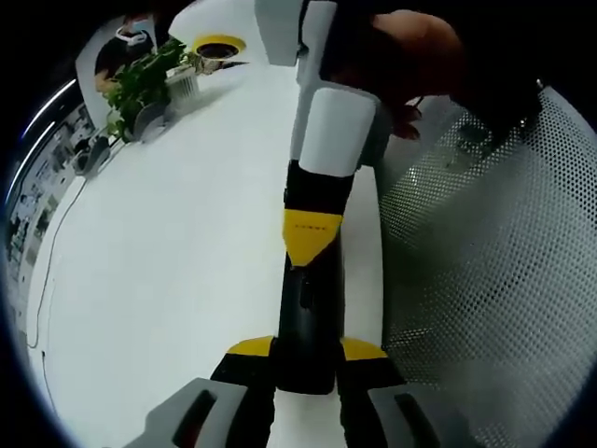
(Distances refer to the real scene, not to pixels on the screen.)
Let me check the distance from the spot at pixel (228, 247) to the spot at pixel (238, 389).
4.9 inches

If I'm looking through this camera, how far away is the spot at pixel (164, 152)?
10.1 inches

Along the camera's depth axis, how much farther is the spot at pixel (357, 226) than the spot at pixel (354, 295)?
1.2 inches

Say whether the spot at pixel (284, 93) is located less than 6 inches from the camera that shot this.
no

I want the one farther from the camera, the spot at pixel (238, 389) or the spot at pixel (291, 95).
the spot at pixel (291, 95)

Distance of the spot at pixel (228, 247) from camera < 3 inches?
no

